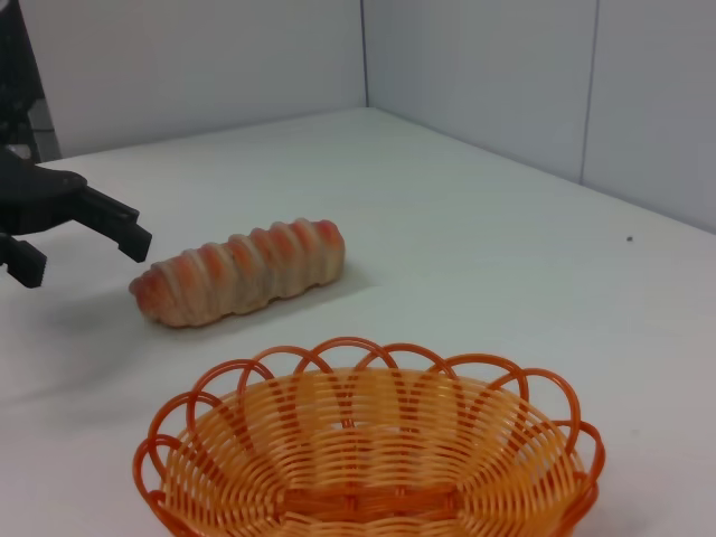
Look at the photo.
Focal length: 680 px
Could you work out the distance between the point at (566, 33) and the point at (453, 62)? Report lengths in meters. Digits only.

0.176

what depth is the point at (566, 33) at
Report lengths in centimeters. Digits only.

59.4

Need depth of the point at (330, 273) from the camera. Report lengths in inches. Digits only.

18.2

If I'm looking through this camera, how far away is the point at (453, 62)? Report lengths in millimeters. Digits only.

750

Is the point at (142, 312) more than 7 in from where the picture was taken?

Yes.

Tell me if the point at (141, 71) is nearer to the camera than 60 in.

Yes.

